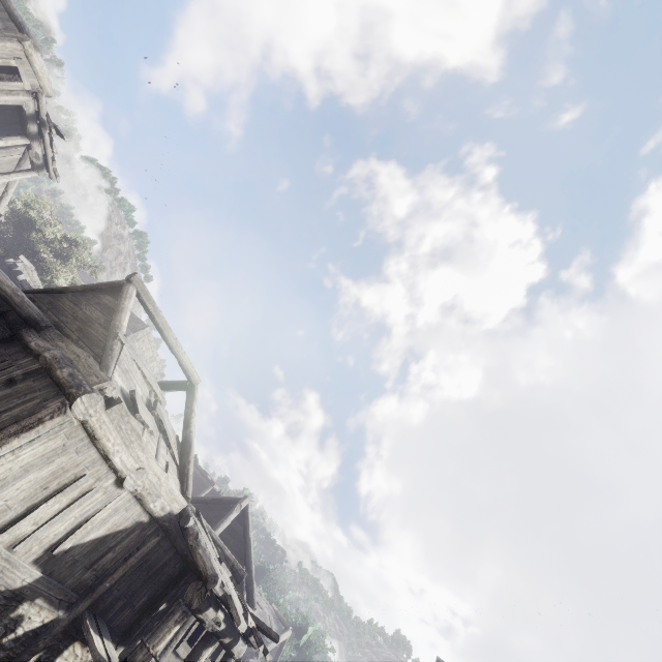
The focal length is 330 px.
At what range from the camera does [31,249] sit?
25.7 m

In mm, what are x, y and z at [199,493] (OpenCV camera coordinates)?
(-13808, 17057, 34656)

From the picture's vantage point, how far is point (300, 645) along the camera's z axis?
1326 inches

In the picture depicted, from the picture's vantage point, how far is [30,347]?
8438 millimetres

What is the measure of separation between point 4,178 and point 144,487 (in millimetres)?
18689

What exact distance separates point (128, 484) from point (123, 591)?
3.45 m

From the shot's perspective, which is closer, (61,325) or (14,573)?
(14,573)

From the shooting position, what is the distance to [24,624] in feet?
23.4

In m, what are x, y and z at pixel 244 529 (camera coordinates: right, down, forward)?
(-4.66, 10.68, 17.84)

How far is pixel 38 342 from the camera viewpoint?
855 cm

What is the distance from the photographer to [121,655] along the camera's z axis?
944cm

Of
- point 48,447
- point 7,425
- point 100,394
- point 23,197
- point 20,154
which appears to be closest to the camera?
point 7,425

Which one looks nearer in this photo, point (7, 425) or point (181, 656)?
point (7, 425)

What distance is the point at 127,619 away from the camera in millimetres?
9281

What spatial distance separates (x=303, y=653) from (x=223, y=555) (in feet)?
112

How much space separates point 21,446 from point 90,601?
5.09m

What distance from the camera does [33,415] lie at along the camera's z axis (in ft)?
20.7

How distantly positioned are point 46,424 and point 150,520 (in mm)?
4424

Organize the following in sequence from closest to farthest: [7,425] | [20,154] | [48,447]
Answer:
[7,425]
[48,447]
[20,154]

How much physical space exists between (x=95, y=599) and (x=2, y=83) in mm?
19229

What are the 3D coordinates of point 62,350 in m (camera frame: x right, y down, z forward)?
(-6.80, 0.48, 8.38)

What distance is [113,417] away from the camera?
292 inches

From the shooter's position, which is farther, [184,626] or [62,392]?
[184,626]
